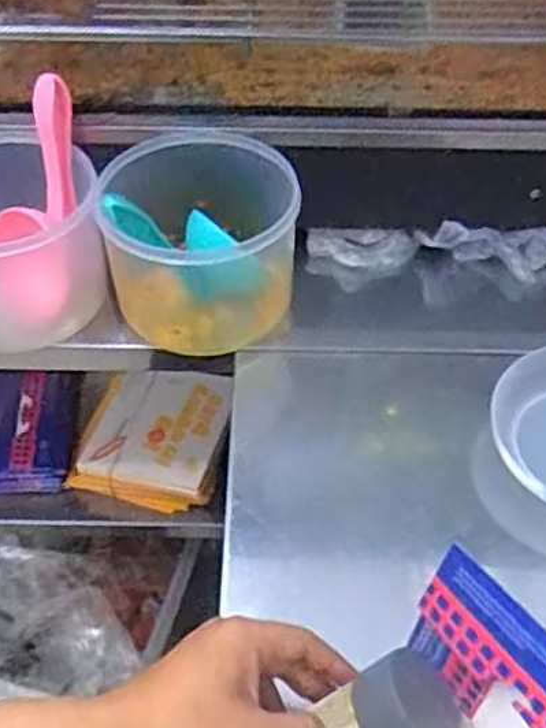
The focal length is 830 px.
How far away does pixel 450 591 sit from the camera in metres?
0.431

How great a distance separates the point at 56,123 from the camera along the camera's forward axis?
0.724 metres

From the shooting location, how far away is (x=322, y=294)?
82.5 centimetres

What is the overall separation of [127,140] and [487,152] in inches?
12.67

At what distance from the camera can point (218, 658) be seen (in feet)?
1.456

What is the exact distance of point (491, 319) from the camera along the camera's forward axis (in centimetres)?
85.4

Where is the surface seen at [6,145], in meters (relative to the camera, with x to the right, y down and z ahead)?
(-0.239, -0.196, 0.744)

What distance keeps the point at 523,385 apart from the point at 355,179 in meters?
0.248

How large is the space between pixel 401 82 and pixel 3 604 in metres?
0.851

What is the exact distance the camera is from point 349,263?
2.672 ft

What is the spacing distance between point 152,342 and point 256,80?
0.870 feet

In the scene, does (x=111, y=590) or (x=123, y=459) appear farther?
(x=111, y=590)

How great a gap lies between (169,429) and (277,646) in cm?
60.2

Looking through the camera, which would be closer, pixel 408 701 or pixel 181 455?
pixel 408 701

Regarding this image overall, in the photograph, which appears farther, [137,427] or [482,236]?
[137,427]

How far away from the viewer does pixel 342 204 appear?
789 mm

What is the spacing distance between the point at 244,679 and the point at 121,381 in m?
0.692

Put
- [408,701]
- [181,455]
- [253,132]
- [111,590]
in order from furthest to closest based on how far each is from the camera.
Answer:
[111,590] > [181,455] > [253,132] > [408,701]

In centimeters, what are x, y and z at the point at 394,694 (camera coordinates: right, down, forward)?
(6.7, 18.3, 45.9)

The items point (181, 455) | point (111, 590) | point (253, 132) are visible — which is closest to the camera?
point (253, 132)

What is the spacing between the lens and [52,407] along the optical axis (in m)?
1.086

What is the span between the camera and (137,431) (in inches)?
41.47

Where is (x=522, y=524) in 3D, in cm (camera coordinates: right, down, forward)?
(19.3, 12.5, 64.3)
